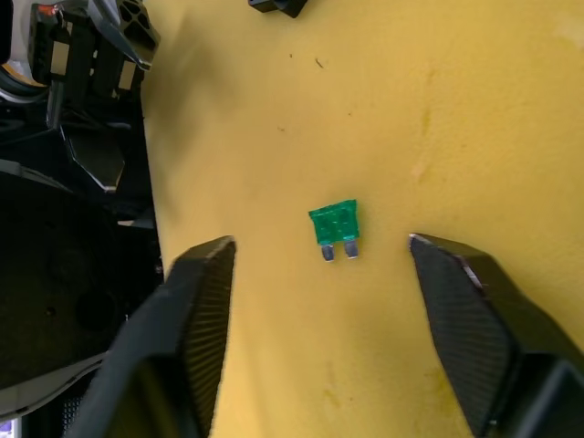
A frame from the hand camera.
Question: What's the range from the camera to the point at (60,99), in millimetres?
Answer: It's 208 millimetres away.

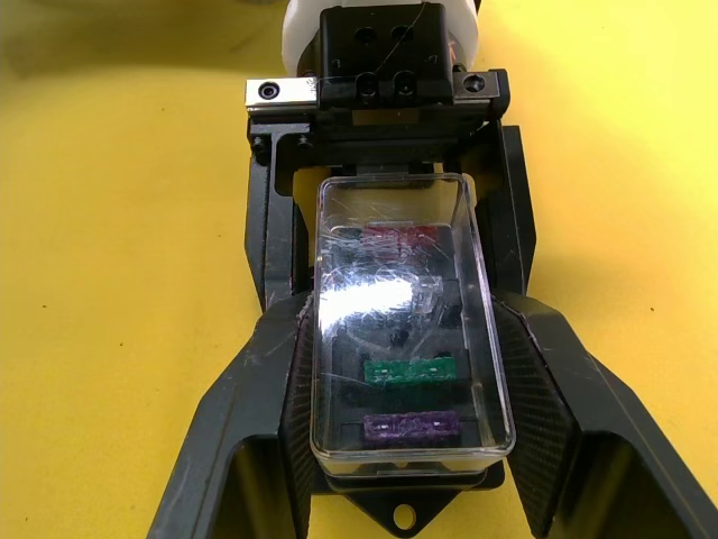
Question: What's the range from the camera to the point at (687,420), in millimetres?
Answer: It's 124 millimetres away.

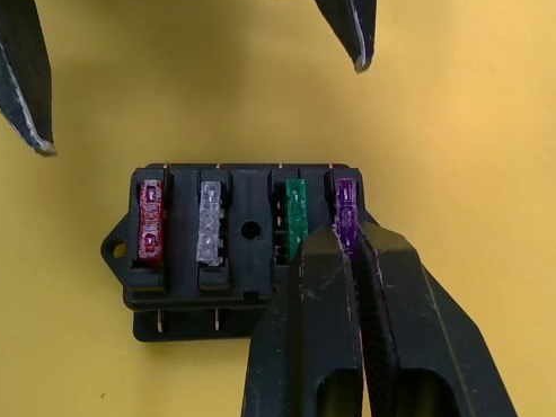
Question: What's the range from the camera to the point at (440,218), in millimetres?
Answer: It's 141 millimetres away.

